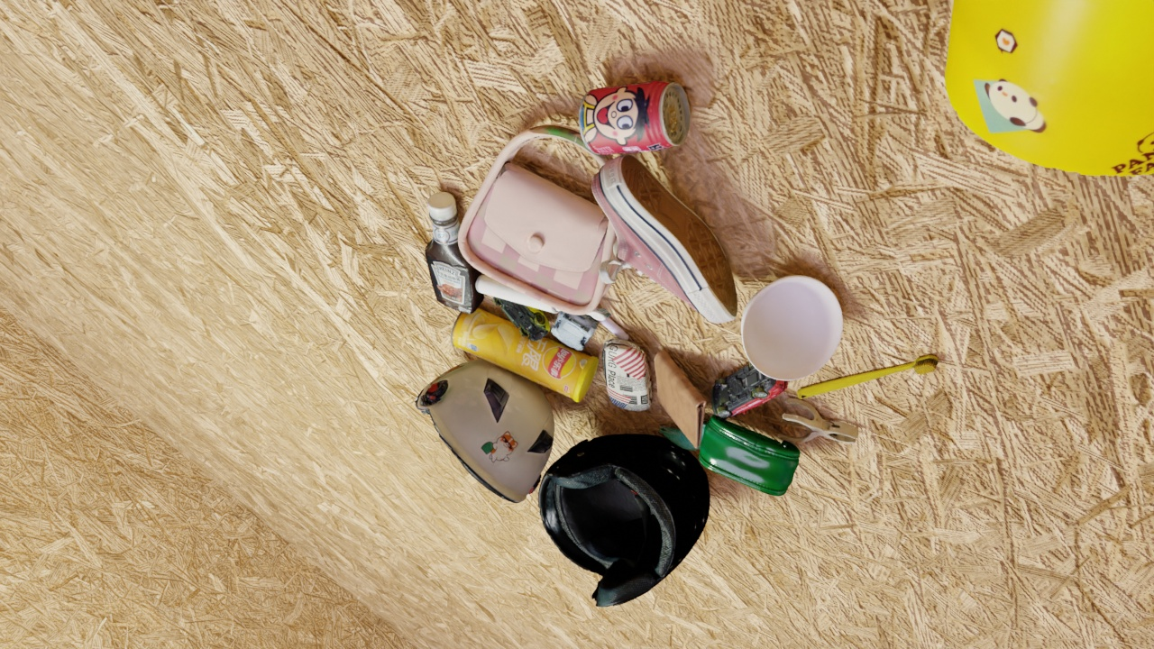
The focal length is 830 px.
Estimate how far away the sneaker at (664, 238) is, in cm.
90.6
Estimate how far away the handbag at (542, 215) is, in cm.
96.5
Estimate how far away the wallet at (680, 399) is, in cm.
113.5
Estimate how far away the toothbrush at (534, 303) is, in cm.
108.9
